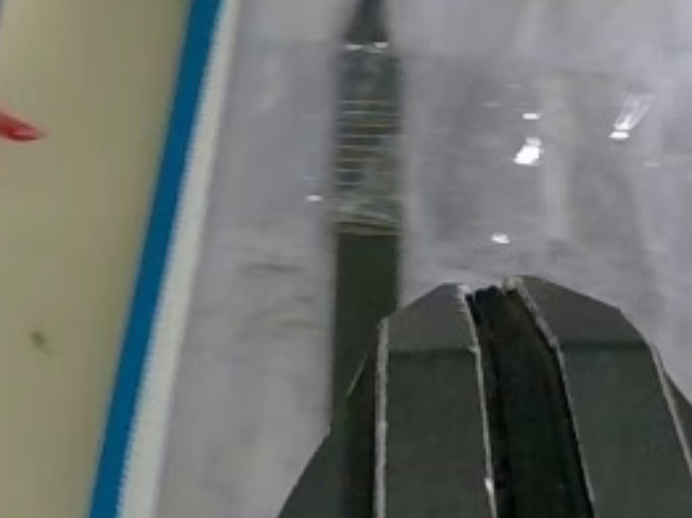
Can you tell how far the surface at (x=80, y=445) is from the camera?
15.5cm
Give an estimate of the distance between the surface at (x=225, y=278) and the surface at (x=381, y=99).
3.9cm
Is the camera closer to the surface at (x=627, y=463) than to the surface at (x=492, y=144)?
Yes
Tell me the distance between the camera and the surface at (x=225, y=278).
15.8cm
